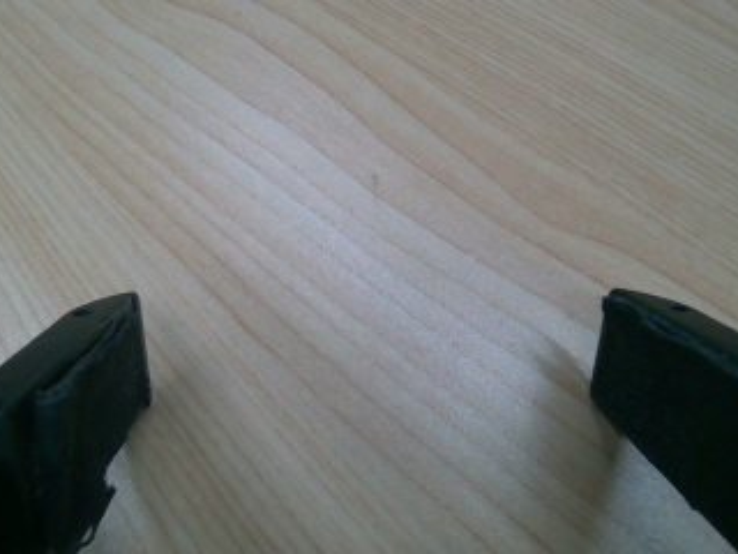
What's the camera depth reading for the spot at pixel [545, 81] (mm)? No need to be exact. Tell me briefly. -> Somewhere near 146 millimetres.
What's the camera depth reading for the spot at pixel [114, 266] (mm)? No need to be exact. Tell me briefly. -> Somewhere near 108 millimetres.
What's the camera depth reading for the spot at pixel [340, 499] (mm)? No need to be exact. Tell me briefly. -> Somewhere near 91 millimetres.
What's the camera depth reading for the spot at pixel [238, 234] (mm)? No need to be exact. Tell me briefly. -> Somewhere near 115 millimetres.
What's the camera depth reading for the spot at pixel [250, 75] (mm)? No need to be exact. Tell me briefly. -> Somewhere near 139 millimetres.
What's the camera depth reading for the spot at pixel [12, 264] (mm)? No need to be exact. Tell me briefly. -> Somewhere near 106 millimetres.
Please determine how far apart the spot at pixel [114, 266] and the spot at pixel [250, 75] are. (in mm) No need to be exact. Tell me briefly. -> Somewhere around 67 millimetres.
